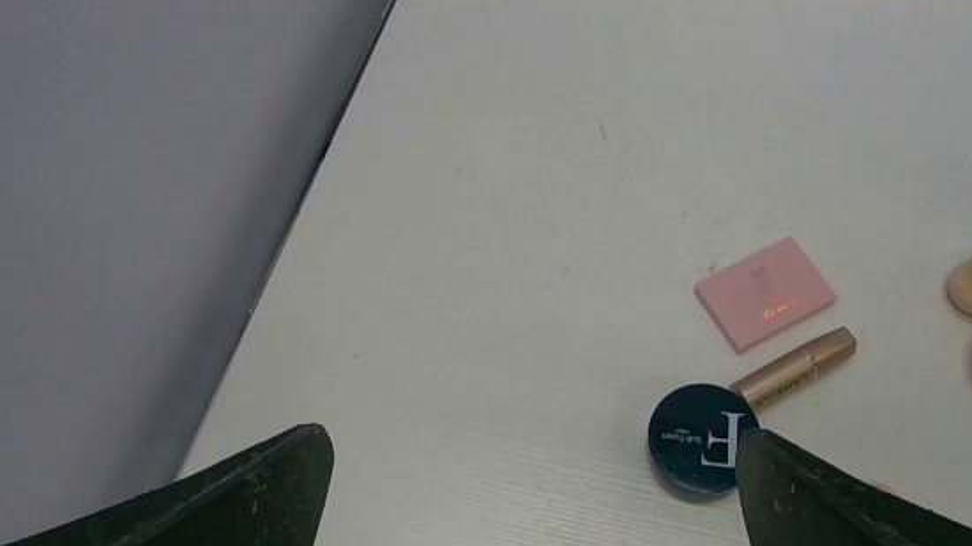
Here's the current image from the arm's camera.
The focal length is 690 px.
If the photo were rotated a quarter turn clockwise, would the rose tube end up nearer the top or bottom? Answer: bottom
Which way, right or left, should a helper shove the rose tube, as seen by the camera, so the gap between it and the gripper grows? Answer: right
